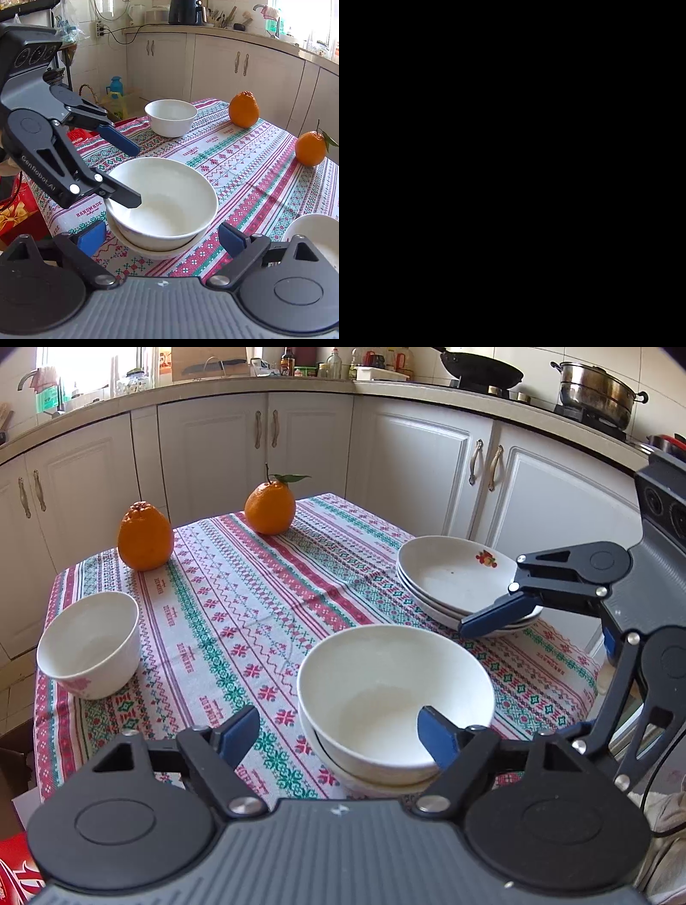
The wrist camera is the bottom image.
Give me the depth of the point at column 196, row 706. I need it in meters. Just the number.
0.233

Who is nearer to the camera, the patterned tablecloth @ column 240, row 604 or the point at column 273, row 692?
point at column 273, row 692

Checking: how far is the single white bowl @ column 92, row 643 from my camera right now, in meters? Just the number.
0.242

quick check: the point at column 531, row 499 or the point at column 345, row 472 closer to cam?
point at column 531, row 499

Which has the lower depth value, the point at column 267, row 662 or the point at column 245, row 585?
point at column 267, row 662

